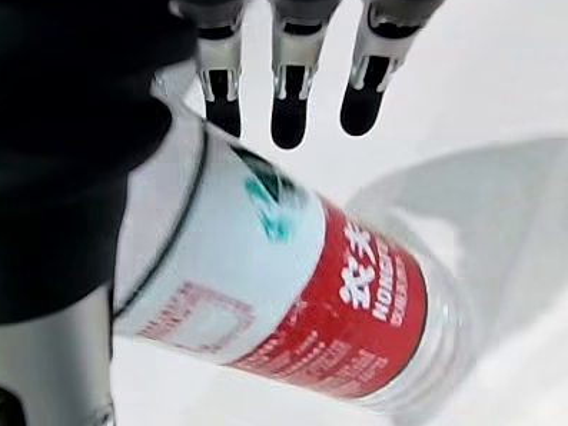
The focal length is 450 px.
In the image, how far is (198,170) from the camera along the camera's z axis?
8.6 centimetres

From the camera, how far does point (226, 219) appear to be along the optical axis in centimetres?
8.9

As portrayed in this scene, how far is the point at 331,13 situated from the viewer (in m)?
0.120

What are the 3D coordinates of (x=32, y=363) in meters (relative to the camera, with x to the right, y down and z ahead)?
(-0.036, 0.022, 0.059)

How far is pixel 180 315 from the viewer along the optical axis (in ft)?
0.294

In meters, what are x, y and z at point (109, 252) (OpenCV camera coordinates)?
(-0.024, 0.005, 0.060)

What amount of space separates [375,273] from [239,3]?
0.073 metres

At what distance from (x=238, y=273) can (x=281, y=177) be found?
0.083ft

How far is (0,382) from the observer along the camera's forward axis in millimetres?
59

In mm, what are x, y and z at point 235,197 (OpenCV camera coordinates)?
(-10, -3, 91)

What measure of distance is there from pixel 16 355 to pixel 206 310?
0.132 ft

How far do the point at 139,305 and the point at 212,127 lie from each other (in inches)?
1.60

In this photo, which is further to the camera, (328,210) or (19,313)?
(328,210)

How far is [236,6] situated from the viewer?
9.6 cm

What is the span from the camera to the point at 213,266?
0.292 feet

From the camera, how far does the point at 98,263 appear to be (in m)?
0.059

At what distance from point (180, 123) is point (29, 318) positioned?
0.154 feet

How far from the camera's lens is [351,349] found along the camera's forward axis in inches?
4.69
